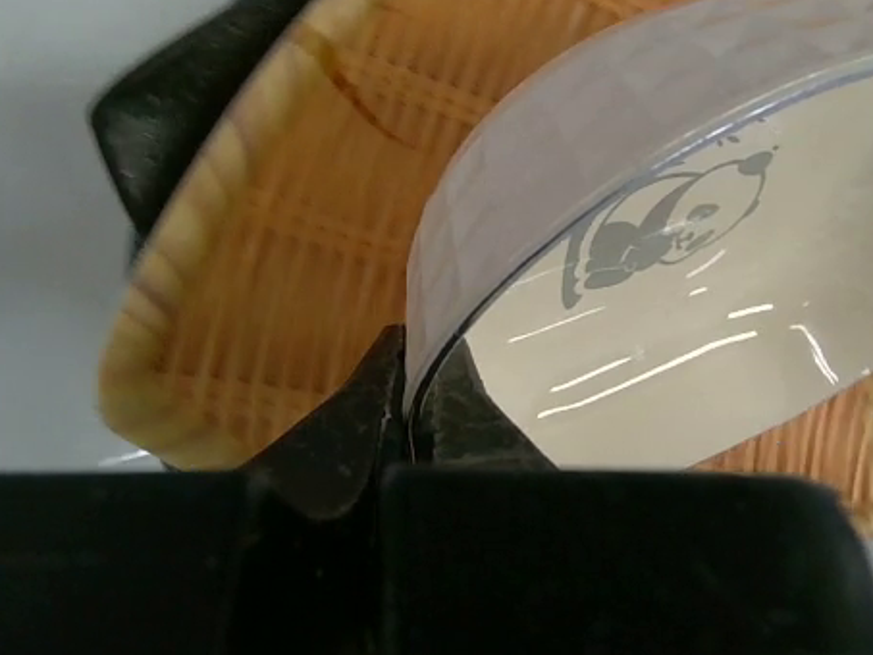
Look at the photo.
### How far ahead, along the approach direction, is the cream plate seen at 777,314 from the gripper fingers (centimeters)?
Something like 3.0 centimeters.

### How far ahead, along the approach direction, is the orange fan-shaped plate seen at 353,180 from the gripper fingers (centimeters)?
Something like 4.0 centimeters.

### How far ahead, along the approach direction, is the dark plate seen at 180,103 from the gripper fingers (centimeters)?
Something like 3.8 centimeters.

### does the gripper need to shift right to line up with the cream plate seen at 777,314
yep

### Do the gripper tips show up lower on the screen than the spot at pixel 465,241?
Yep.

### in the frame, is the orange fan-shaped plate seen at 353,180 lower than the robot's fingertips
Nope.

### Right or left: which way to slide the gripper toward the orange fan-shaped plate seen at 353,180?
That's left.

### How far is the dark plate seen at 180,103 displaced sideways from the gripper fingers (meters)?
Maybe 0.050 meters to the left.

